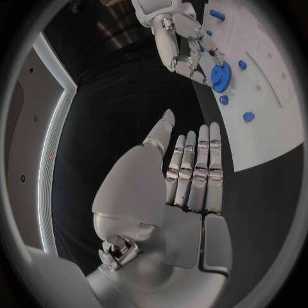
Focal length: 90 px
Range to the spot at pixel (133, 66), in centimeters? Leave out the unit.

95.4

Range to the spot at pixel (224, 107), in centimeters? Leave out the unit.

19.0

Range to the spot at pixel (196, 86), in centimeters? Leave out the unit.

36.0

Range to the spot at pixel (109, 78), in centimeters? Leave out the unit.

97.7

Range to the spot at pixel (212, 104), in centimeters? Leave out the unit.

25.5

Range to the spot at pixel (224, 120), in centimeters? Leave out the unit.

19.9

